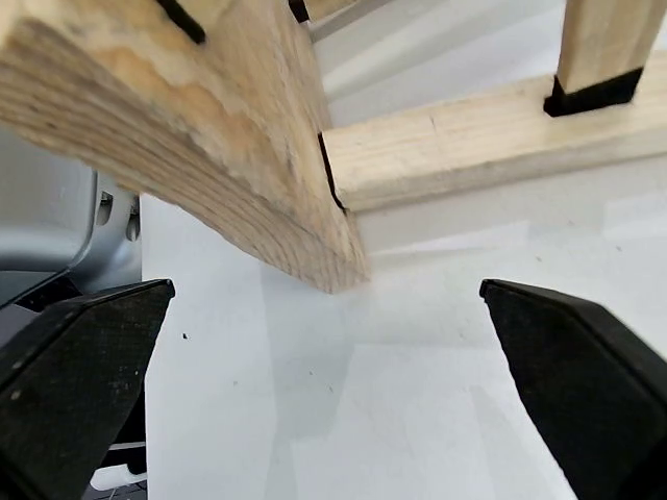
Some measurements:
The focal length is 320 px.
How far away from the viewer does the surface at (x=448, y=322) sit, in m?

0.140 m

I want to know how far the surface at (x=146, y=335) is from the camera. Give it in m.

0.085 m

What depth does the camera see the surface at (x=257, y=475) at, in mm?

153 mm

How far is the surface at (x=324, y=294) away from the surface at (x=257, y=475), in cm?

9.3 cm

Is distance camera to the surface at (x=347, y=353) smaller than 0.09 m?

no

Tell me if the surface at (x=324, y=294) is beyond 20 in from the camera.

no

